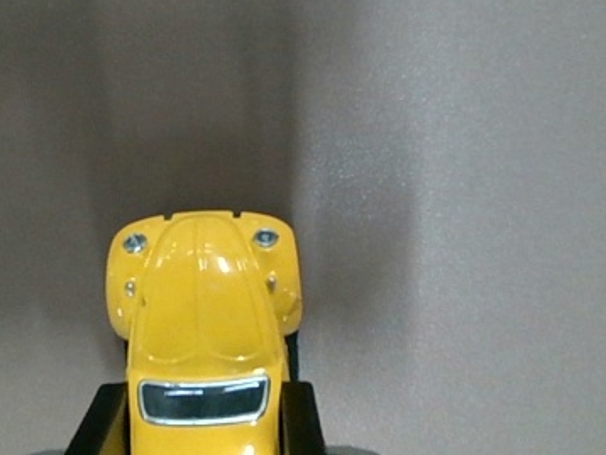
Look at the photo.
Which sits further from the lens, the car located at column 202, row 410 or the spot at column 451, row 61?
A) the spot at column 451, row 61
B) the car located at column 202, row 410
A

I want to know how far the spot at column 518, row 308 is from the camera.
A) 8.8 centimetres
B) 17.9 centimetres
B

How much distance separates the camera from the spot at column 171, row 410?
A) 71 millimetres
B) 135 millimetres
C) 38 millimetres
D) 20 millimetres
B

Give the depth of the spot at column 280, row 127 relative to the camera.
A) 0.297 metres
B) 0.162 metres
B

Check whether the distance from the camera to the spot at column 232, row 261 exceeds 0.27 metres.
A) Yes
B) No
B

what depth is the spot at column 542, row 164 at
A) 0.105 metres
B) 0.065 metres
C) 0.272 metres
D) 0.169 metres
D

